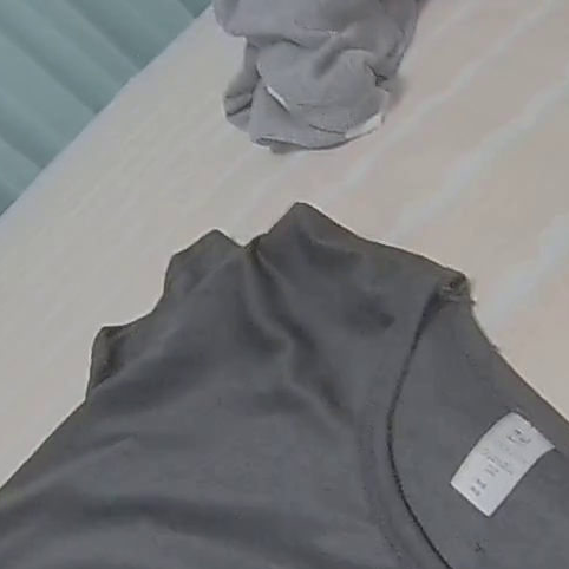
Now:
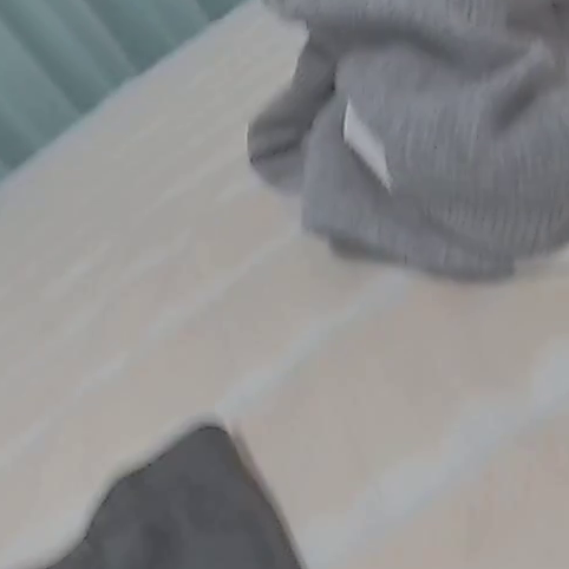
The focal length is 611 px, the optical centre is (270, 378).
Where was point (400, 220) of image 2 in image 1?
[297, 126]
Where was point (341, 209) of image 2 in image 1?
[270, 127]
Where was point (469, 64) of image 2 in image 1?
[307, 48]
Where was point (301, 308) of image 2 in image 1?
[257, 181]
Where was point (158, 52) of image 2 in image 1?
[155, 47]
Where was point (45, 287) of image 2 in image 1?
[107, 222]
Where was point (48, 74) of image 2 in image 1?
[62, 83]
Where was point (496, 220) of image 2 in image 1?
[328, 114]
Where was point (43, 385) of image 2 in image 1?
[121, 265]
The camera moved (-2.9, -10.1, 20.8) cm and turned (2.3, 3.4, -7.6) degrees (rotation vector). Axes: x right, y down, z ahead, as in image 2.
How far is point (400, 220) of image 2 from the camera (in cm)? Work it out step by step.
In image 1: (297, 126)
Lens distortion: too large to triangulate
Depth ≈ 19.1 cm
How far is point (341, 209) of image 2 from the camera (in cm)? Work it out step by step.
In image 1: (270, 127)
Lens distortion: too large to triangulate
Depth ≈ 20.7 cm
